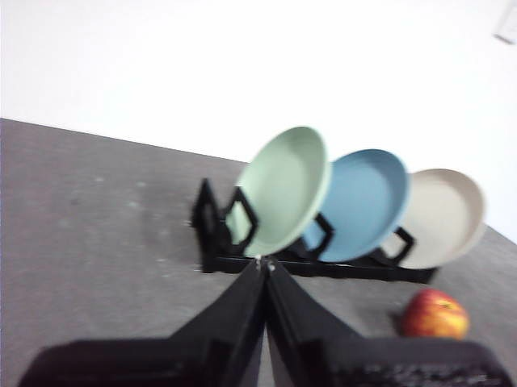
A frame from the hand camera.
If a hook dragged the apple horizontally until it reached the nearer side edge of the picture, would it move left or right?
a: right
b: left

a

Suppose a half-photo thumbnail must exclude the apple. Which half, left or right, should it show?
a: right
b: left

b

